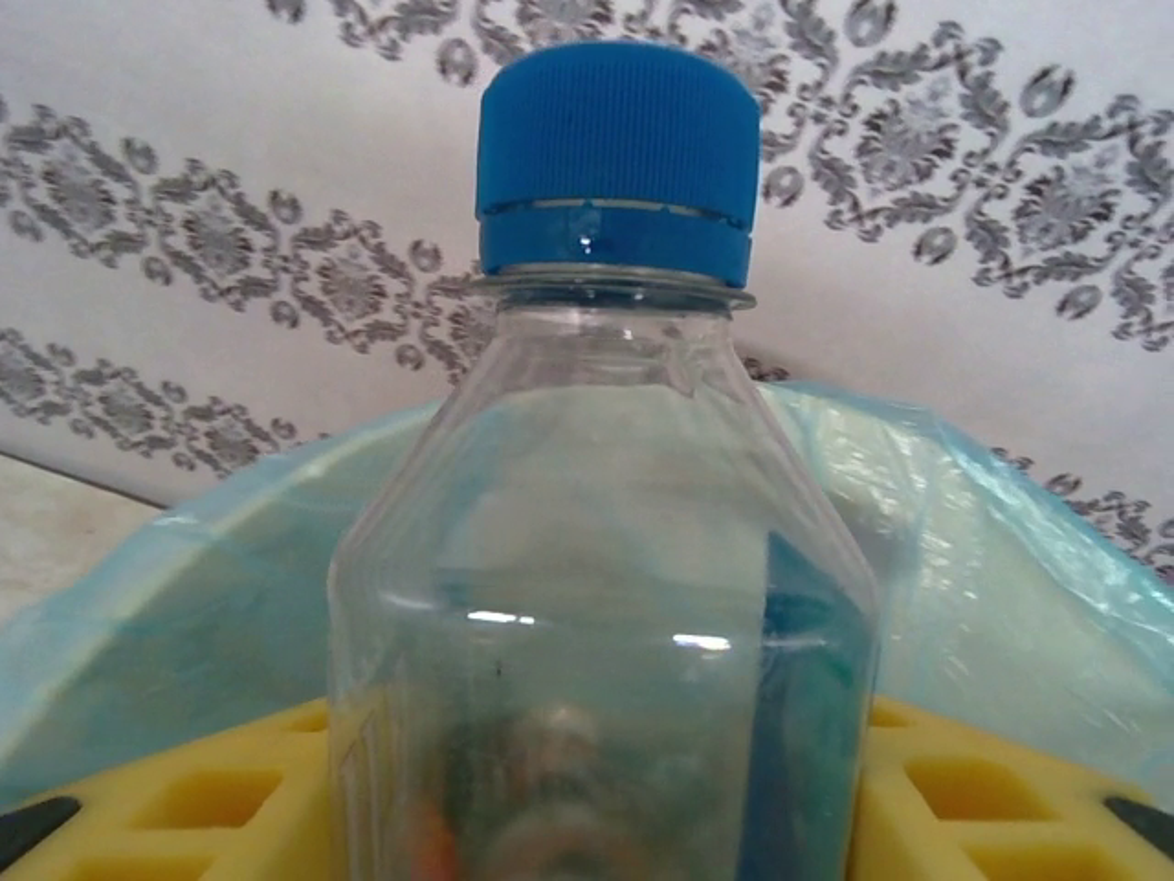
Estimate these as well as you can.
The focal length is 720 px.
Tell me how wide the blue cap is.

I'd estimate 2.0 centimetres.

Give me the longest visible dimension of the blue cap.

It measures roughly 2.9 centimetres.

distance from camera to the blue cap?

Its depth is about 6.7 centimetres.

